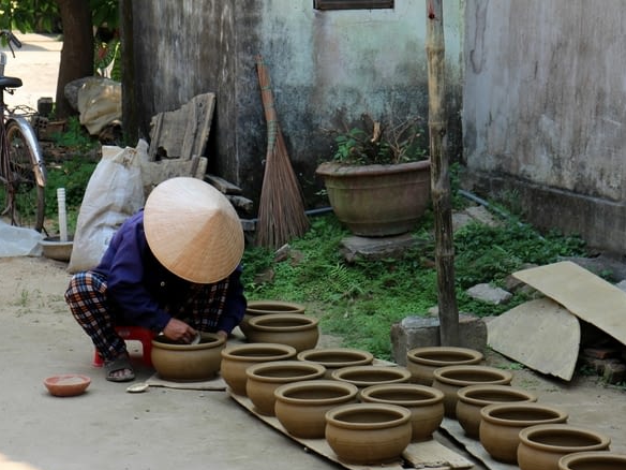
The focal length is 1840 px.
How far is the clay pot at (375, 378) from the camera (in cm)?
865.1
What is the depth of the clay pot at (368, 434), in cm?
733.6
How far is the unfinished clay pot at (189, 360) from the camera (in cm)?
932.1
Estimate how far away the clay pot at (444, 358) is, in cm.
903.7
